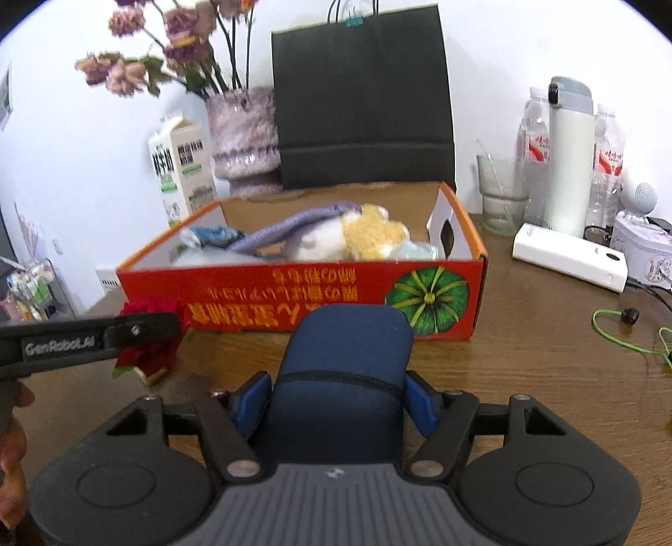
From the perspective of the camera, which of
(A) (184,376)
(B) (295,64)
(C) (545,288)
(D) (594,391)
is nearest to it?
(D) (594,391)

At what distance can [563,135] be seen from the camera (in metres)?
0.262

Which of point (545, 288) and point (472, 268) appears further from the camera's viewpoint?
point (545, 288)

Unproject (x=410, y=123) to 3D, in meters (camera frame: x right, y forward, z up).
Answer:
(0.094, 0.349, 0.233)

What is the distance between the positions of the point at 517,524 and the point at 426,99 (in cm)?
41.8

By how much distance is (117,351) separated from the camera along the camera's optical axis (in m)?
0.111

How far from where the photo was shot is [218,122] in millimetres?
406

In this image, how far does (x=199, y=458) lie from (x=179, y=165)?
1.413ft

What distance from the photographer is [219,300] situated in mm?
241

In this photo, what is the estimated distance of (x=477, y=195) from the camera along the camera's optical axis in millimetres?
476

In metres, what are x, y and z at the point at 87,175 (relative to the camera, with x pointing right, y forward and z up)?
(-0.838, 0.726, 0.428)

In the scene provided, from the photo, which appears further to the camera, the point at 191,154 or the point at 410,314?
the point at 191,154

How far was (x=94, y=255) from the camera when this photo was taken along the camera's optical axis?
36.87 inches

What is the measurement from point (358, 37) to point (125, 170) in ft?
2.378

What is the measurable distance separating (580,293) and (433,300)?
0.645ft

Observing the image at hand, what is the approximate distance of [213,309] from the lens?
249 millimetres

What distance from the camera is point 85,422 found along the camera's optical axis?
7.21 inches

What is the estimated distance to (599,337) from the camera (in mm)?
200

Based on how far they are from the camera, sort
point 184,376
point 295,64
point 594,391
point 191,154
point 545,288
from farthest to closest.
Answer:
point 191,154 > point 295,64 > point 545,288 > point 184,376 > point 594,391

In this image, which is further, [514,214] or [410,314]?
[514,214]

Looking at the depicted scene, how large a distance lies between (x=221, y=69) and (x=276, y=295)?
42.5 cm

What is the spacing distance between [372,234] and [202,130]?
36.7 centimetres

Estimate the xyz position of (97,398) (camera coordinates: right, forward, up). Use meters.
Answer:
(-0.214, 0.207, -0.085)
